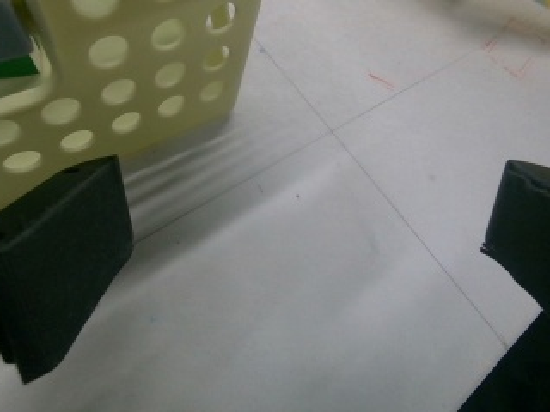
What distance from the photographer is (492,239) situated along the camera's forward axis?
8.6cm

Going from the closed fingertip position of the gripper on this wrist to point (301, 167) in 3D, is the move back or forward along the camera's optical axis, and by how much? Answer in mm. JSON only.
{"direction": "forward", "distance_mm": 42}

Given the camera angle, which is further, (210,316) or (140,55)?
(210,316)

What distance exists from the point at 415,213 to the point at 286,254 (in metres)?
0.058

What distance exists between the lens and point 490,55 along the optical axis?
0.200 meters

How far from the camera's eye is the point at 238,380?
0.380 ft

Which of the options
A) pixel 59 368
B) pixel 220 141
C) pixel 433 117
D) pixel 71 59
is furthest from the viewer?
pixel 433 117

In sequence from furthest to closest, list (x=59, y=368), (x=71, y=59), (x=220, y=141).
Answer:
(x=220, y=141), (x=59, y=368), (x=71, y=59)

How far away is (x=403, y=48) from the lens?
189mm

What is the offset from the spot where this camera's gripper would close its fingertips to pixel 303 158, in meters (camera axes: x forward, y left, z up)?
(0.044, -0.004, 0.015)

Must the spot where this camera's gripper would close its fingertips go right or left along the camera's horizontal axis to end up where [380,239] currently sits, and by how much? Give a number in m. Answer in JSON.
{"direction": "right", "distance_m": 0.034}

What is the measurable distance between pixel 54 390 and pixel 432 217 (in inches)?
5.66

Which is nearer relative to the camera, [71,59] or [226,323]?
[71,59]

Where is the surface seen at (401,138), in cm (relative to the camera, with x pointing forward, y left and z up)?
(16.6, -5.7, 3.0)

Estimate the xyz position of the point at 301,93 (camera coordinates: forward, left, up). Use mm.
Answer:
(165, -12, 50)

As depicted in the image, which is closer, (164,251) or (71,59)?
(71,59)

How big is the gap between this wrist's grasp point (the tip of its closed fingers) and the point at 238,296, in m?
0.044

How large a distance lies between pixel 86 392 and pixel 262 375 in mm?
51

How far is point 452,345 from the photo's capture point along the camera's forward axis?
0.133 meters

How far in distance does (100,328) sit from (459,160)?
0.158 metres

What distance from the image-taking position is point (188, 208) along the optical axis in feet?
0.441

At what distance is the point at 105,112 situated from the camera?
108 millimetres

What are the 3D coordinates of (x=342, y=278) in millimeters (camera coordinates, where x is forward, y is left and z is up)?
(135, -25, -27)

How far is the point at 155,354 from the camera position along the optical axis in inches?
4.51

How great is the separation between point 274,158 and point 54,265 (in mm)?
98

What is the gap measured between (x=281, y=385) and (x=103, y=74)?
103 millimetres

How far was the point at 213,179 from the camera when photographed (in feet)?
0.462
